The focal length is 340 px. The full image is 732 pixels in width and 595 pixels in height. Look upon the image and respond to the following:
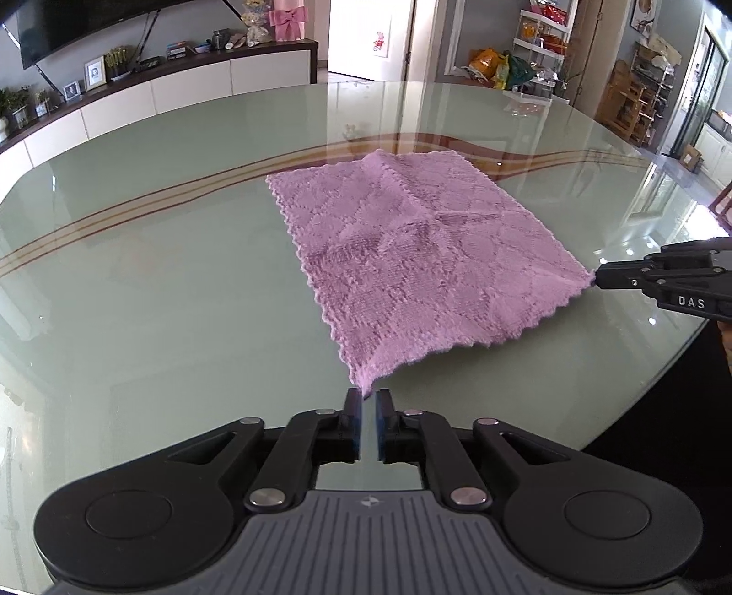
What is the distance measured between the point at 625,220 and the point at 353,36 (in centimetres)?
271.9

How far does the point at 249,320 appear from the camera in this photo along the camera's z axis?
0.638 ft

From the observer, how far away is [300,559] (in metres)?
0.045

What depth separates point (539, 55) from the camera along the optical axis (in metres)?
1.736

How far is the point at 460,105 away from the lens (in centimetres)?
50.0

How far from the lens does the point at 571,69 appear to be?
7.358 feet

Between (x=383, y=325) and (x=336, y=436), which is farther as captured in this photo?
(x=383, y=325)

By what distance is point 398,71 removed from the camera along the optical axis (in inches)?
79.82

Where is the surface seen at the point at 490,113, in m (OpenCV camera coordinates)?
(0.220, -0.365, 0.497)

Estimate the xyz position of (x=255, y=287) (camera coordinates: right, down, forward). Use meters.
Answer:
(-0.070, -0.021, 0.211)

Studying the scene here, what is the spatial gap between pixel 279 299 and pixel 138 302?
4.03 inches

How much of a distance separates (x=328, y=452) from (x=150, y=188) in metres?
0.336

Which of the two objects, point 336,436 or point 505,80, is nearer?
point 336,436

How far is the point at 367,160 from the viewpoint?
0.319 metres

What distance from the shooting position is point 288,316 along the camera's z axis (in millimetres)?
199

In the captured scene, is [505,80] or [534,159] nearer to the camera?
[534,159]

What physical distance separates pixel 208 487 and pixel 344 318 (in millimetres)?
143
